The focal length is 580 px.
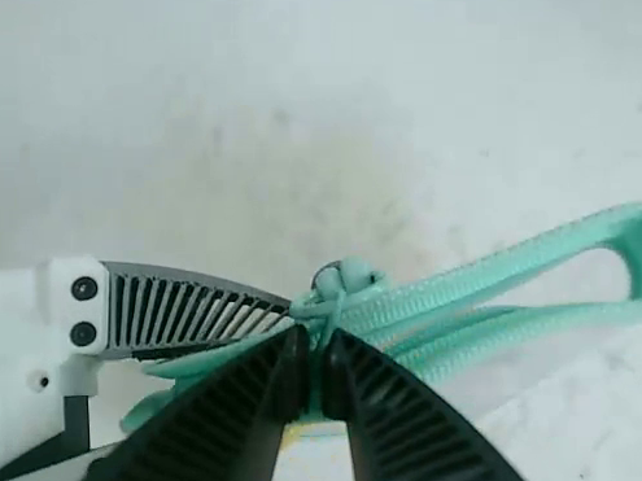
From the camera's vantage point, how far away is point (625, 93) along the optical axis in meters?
0.39

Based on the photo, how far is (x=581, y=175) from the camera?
37.0 cm

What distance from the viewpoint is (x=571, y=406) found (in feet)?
1.08

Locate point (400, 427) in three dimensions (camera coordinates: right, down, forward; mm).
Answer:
(14, 33, 103)

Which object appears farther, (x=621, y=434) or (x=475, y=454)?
(x=621, y=434)

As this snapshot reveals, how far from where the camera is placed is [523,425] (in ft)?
1.07

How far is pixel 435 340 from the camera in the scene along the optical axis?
15.9 cm

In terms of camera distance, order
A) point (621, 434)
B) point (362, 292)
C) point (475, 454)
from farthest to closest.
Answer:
point (621, 434) → point (362, 292) → point (475, 454)

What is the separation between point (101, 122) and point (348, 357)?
0.30m

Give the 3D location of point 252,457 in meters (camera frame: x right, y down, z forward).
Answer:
(-0.012, 0.038, 0.103)

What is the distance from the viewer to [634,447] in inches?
12.70

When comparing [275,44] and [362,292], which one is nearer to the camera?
[362,292]

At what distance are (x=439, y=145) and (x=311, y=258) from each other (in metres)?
0.11

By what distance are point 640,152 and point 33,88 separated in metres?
0.39

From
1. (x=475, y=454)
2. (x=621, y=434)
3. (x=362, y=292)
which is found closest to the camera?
(x=475, y=454)

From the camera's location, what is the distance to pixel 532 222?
0.36 meters

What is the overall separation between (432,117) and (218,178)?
0.14 metres

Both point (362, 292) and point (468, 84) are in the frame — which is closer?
point (362, 292)

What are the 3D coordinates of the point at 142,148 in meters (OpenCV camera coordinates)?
(-0.110, -0.057, 0.367)

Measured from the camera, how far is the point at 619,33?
40.0 centimetres

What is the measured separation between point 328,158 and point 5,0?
23.6cm

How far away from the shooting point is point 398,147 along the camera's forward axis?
14.71 inches

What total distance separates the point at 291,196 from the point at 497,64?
16.8 centimetres
